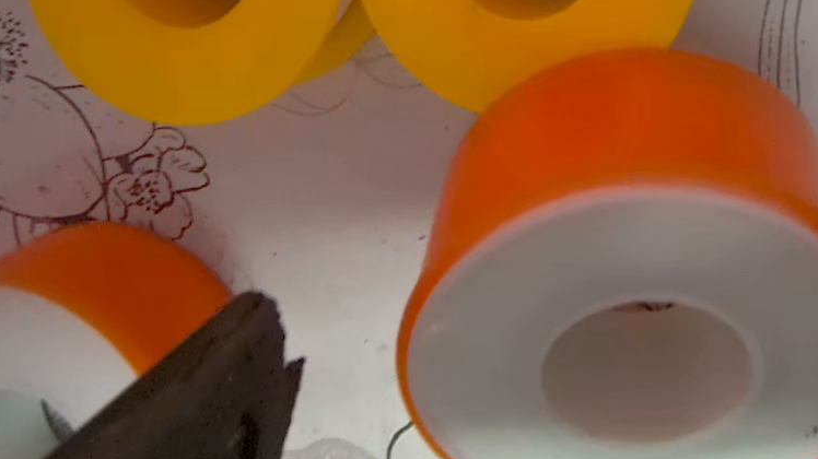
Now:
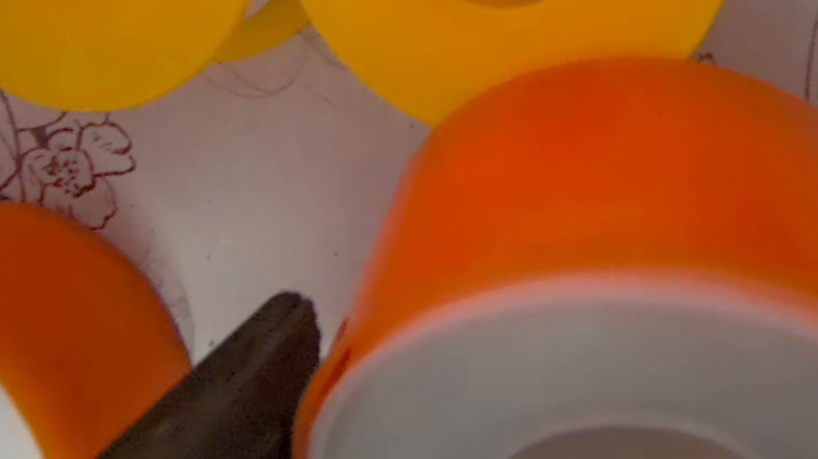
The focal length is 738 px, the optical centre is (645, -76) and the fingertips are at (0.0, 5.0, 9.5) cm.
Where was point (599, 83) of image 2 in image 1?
[604, 67]
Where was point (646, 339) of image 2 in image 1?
[654, 232]
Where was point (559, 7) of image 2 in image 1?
[571, 16]
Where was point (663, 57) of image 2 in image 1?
[650, 47]
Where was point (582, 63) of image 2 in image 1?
[590, 56]
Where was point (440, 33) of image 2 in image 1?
[482, 42]
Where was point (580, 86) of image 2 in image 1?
[590, 70]
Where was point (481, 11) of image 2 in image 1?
[514, 23]
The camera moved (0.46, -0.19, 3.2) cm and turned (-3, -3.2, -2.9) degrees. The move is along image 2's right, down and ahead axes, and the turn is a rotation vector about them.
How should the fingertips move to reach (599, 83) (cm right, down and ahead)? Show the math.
Match in image 1: (604, 67)
Lens distortion: small
Without the rotation = (604, 67) rotated by (3, 3.2, 2.9) degrees = (639, 26)
Shift in y = 26 - 83 = -57 px
Pixels from centre = 26 - (-76) = 102 px
Depth = (focal length * move down - pixels from centre * move ahead) / shift = (738 * (-0.19) - 102 * 3.2) / (-57) = (-140.22 - 326.4) / (-57) = -466.62 / (-57) = 8.2 cm
Right of the camera = (x - centre x) * depth / focal length = (599 - 645) * 8.2 / 738 = -0.5 cm
Down from the camera = (y - centre y) * depth / focal length = (83 - (-76)) * 8.2 / 738 = 1.8 cm
From the fingertips = (right, down, depth) - fingertips = (-0.5, 1.8, 8.2) - (0.0, 5.0, 9.5) = (-0.5, -3.2, -1.3) cm
Between the fingers? no
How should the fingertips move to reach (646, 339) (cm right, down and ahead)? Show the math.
Match in image 1: (654, 232)
Lens distortion: small
Without the rotation = (654, 232) rotated by (3, 3.2, 2.9) degrees = (680, 189)
Shift in y = 189 - 339 = -150 px
Pixels from centre = 189 - (-76) = 265 px
Depth = (focal length * move down - pixels from centre * move ahead) / shift = (738 * (-0.19) - 265 * 3.2) / (-150) = (-140.22 - 848) / (-150) = -988.22 / (-150) = 6.6 cm
Right of the camera ~ 0.0 cm
Down from the camera ~ 3.5 cm
From the fingertips = (right, down, depth) - fingertips = (0.0, 3.5, 6.6) - (0.0, 5.0, 9.5) = (0.0, -1.5, -2.9) cm
Between the fingers? no
